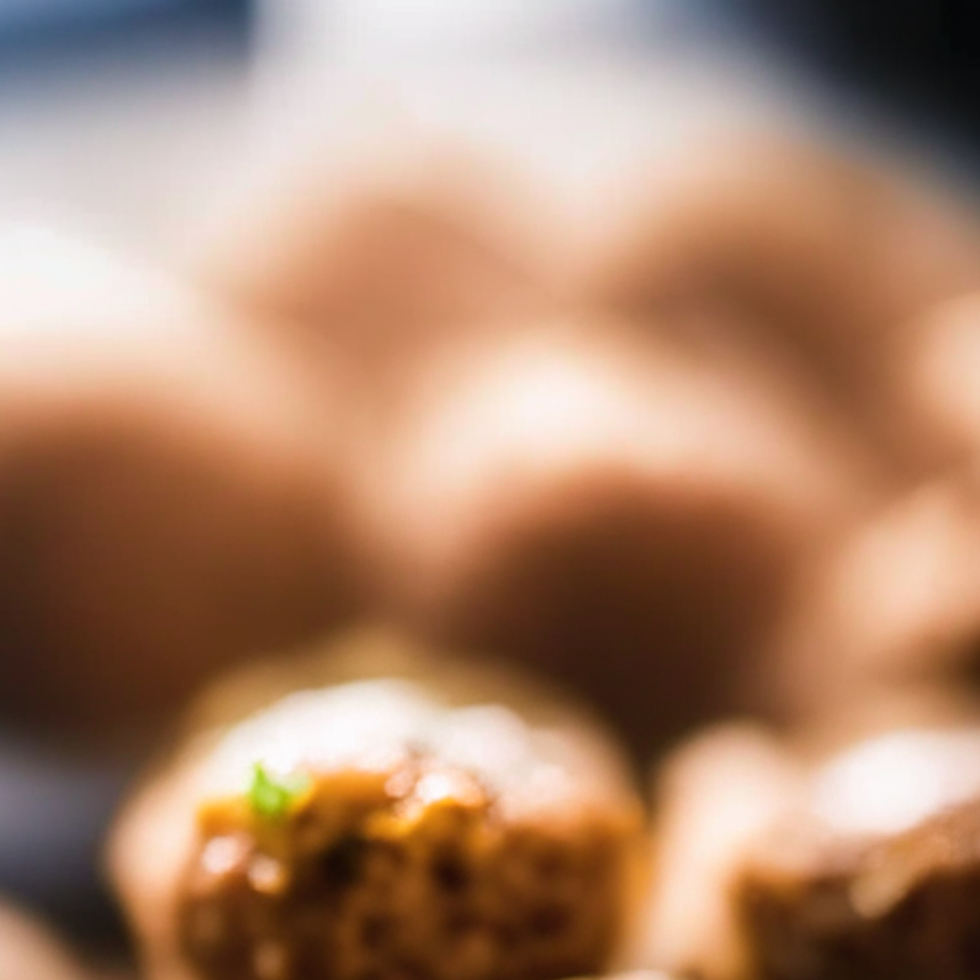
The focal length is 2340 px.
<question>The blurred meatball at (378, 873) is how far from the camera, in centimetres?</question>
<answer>16.8 cm</answer>
